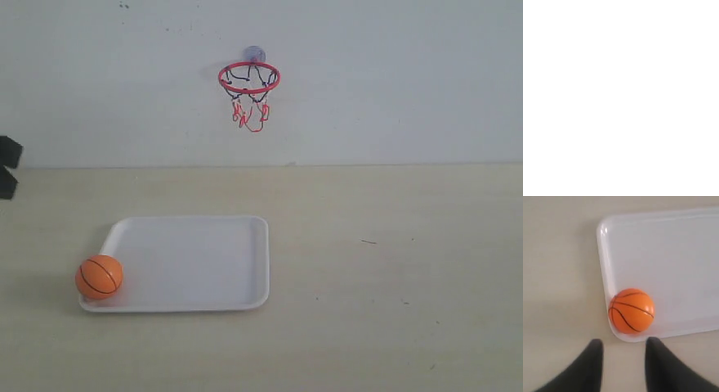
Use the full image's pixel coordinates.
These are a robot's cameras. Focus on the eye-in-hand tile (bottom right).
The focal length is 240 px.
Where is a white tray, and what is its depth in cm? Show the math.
Pixel: (703, 259)
Edge pixels: (680, 210), (698, 332)
Size in pixels = sqrt((698 - 680)^2 + (332 - 210)^2) = 123 px
Real size: about 19.1 cm
Distance from the camera = focal length * real size / size in pixels = 240 * 19.1 / 123 = 37.3 cm
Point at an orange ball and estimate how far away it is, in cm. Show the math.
Pixel: (631, 311)
Edge pixels: (609, 307), (654, 315)
Size in pixels = sqrt((654 - 609)^2 + (315 - 307)^2) = 46 px
Real size: about 5.6 cm
Distance from the camera = focal length * real size / size in pixels = 240 * 5.6 / 46 = 29.2 cm
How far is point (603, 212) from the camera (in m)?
0.37
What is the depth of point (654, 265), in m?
0.36
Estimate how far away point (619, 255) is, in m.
0.36
